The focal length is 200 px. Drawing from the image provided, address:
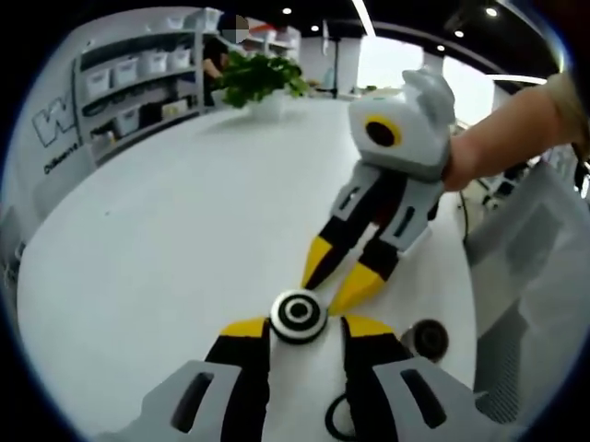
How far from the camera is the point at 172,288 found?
0.521ft

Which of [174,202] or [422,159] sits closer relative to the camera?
[422,159]

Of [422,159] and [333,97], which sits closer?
[422,159]

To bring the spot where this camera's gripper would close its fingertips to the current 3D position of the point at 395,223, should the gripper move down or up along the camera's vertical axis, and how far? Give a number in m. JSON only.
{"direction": "up", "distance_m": 0.061}

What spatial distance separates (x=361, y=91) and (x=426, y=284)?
443.5cm

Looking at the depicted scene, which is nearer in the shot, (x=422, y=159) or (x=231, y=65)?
(x=422, y=159)

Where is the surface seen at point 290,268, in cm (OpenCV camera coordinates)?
(-1.1, 4.1, 18.7)

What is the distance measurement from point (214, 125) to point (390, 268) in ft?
2.651

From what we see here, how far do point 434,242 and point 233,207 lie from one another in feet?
0.904

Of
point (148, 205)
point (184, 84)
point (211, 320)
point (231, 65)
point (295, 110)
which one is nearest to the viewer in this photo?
point (211, 320)

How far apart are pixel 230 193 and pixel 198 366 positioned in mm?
261

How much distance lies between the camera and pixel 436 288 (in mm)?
166

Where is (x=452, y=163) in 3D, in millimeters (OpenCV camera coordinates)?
(138, -58, 135)

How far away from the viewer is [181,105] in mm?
1668

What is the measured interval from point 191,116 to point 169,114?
1.290ft

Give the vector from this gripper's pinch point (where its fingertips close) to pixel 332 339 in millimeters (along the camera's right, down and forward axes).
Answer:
(20, 31, 20)

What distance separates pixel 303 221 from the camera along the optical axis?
23.9cm

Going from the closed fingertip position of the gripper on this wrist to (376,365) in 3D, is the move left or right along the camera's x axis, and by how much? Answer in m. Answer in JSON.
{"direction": "right", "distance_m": 0.025}

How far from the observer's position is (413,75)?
90 mm

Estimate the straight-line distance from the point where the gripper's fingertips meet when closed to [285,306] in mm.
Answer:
28

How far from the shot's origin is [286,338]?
0.127 m

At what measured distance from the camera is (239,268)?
18.4cm

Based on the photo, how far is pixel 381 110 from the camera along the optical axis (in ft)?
0.335

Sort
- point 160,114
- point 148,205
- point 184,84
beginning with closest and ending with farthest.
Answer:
point 148,205 → point 160,114 → point 184,84

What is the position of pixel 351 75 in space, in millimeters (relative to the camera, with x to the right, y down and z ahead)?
(1211, -3694, 3628)

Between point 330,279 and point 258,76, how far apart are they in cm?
68.2

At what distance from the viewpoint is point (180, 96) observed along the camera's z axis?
5.837 ft
